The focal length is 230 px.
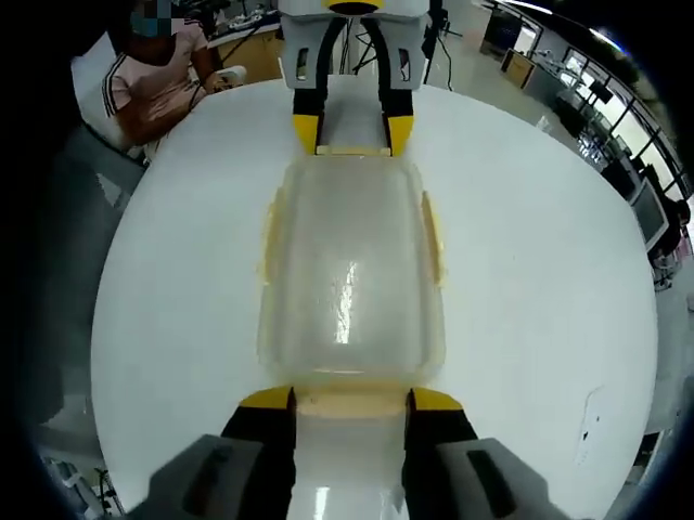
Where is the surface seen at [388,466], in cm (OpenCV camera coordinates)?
(2.7, 12.8, 11.5)

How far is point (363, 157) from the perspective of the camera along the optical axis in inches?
6.38

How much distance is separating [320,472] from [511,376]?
15.7cm

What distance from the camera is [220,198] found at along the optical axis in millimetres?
175

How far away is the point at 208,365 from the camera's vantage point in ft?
0.436

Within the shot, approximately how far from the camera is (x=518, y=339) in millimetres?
142

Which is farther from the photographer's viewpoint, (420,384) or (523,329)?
(523,329)

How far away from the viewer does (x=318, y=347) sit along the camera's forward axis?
122mm

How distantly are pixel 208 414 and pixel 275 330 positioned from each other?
0.091 metres

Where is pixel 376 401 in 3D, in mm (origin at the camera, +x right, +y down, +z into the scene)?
(15, 67, 111)

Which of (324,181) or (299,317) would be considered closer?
(299,317)

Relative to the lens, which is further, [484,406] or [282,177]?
[282,177]

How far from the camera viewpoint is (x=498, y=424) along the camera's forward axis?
0.398ft

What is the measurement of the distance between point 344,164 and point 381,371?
14.7 cm

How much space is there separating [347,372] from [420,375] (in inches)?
1.71

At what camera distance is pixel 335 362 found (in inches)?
4.72

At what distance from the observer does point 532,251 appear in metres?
0.167

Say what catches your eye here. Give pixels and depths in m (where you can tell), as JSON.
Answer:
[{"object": "container", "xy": [349, 271], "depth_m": 0.135}, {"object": "pink shirt", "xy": [161, 81]}, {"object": "table", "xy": [521, 282], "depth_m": 0.157}]
